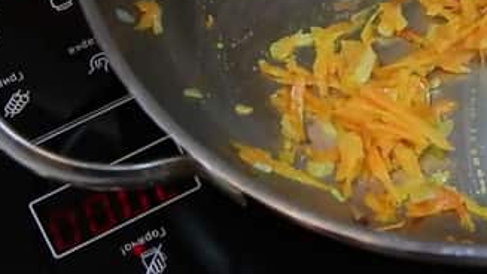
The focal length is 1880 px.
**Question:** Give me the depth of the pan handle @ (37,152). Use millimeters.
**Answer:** It's about 661 mm away.

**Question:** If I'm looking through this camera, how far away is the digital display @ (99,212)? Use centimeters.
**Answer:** It's 71 cm away.

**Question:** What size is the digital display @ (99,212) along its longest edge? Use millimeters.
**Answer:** Around 63 mm, longest side.

